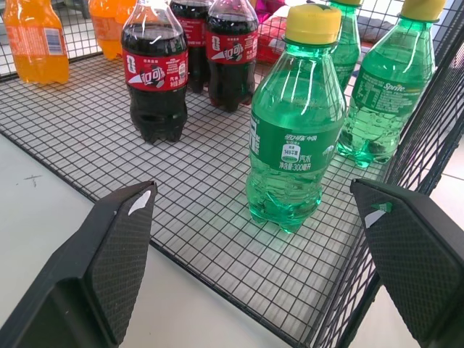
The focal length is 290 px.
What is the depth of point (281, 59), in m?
0.172
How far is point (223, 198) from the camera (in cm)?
27.6
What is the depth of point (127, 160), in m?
0.304
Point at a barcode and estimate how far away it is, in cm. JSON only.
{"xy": [52, 34], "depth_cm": 36.2}
